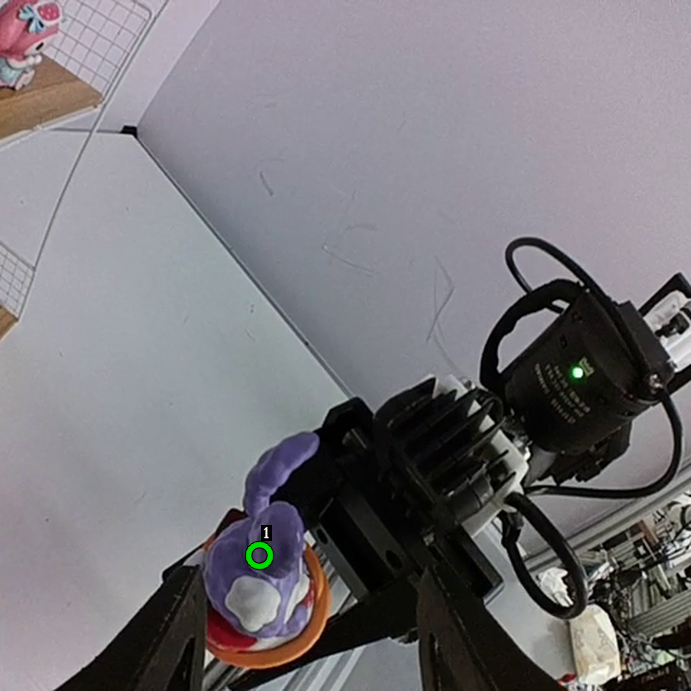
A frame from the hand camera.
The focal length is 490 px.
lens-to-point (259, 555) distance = 11.7 cm
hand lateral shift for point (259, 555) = left by 1.4 cm
